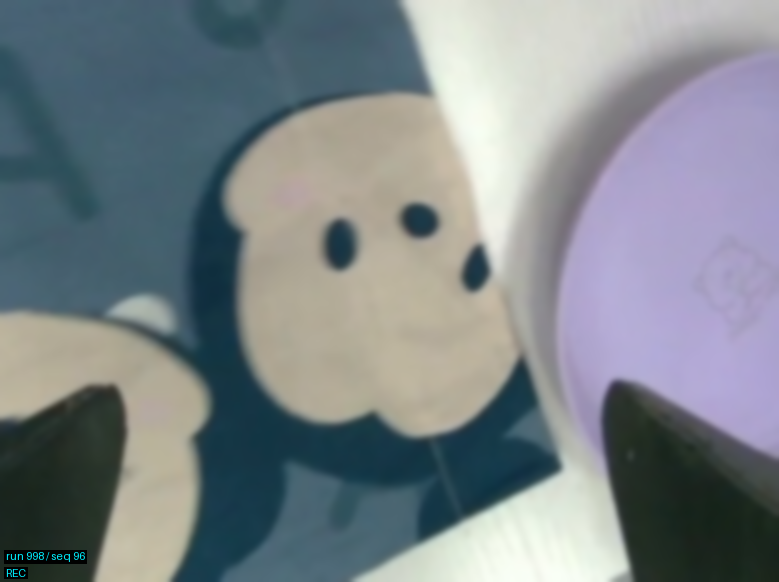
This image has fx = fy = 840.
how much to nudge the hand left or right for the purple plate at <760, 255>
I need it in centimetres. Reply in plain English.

With respect to the gripper tips, the lateral displacement of the purple plate at <760, 255> is 17.8cm right.

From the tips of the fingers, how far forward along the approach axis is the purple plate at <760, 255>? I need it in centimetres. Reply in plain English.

Measured along the approach axis, the fingertips are short of the purple plate at <760, 255> by 17.3cm.

